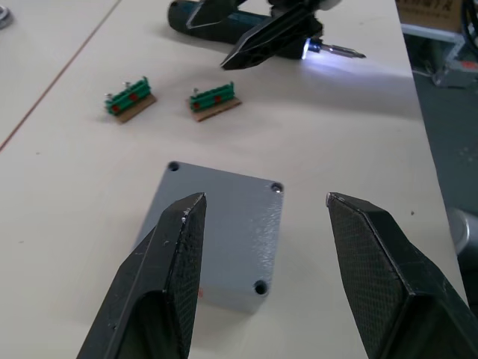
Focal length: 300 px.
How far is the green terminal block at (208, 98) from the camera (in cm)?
30.6
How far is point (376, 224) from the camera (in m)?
0.071
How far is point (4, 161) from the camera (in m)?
0.249
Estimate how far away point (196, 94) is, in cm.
28.3
